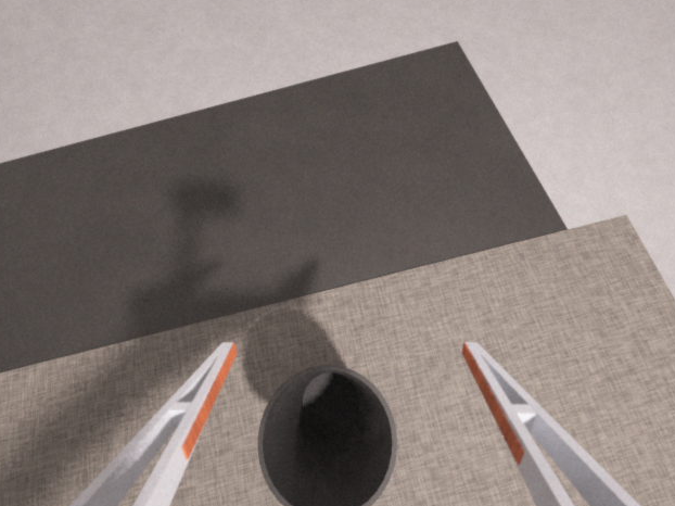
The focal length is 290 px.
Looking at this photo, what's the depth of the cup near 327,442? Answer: 25.1 cm.
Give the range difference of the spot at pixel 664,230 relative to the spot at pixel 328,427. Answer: 99.4 cm.
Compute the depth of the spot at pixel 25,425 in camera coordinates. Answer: 26.9 cm.
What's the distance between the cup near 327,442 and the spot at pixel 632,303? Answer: 33.4 cm.
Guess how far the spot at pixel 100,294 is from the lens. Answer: 30.5 cm.
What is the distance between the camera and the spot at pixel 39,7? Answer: 161.4 cm.
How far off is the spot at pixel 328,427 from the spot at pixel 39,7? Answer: 263.3 cm.
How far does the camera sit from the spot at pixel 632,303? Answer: 30.3 cm.
